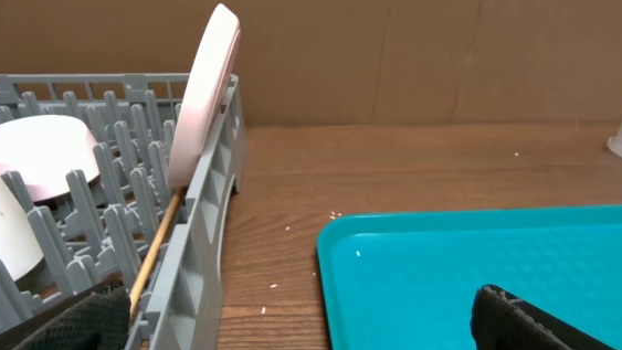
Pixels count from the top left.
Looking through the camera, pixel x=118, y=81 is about 49.9 centimeters away.
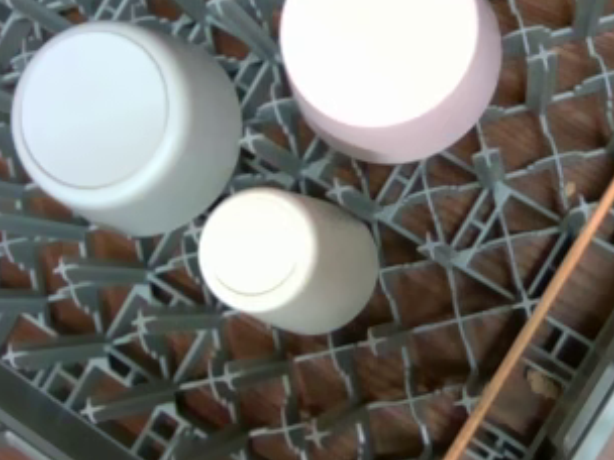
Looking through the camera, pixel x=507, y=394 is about 37.0 centimeters away.
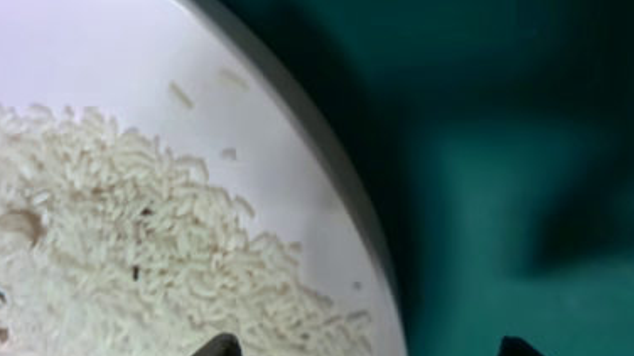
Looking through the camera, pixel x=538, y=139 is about 9.8 centimeters away.
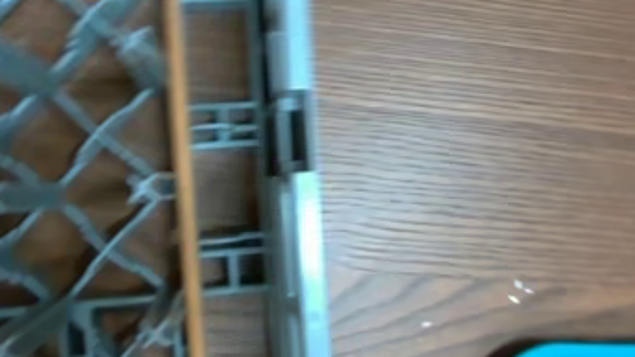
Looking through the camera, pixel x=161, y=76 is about 30.3 centimeters away.
